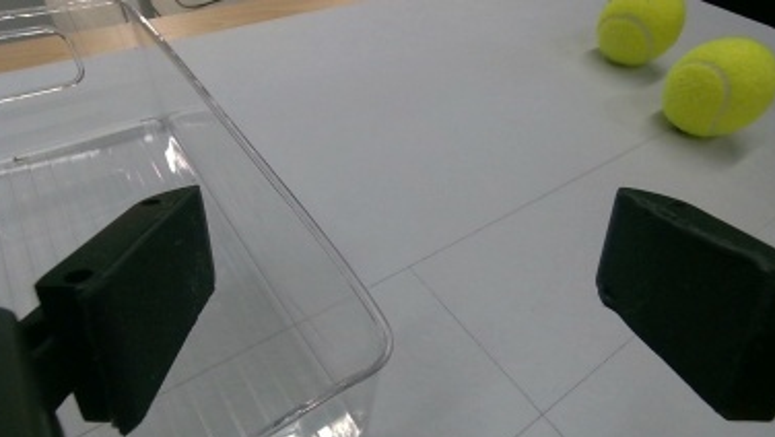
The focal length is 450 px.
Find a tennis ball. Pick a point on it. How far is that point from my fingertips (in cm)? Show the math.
Where the fingertips would meet: pixel (396, 227), depth ≈ 10.8 cm
Tennis ball: pixel (722, 87), depth ≈ 29.3 cm
Forward = object depth - fingertip depth = 29.3 - 10.8 = 18.5 cm
Right of the fingertips ≈ 22.4 cm
Down from the fingertips ≈ -10.1 cm
Total distance = sqrt(forward^2 + right^2 + down^2) = sqrt(18.5^2 + 22.4^2 + (-10.1)^2) = 30.8 cm
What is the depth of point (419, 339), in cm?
20.0
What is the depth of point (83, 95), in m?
0.27
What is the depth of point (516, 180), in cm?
28.0
